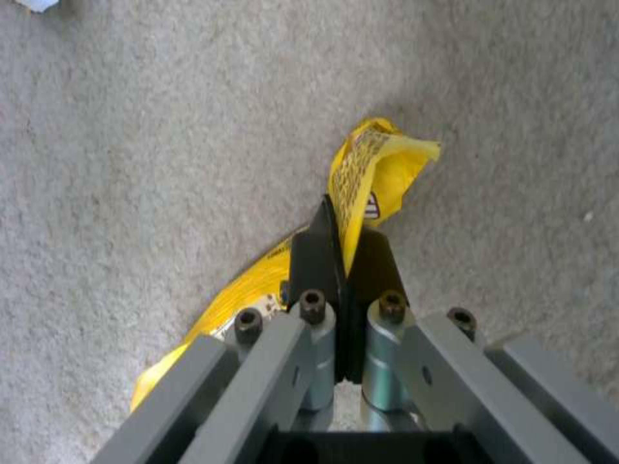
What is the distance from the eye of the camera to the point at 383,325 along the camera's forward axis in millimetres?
94

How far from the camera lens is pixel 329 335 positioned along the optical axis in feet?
0.30

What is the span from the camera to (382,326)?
0.306 feet

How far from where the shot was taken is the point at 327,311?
0.10 metres

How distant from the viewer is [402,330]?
0.09m

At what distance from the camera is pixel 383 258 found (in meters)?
0.12

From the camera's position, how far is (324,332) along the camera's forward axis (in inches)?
3.59

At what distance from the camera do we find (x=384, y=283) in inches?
4.26

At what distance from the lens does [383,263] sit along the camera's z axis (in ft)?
0.38

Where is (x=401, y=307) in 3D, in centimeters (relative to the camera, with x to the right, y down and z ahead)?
(2.7, 1.7, 9.5)
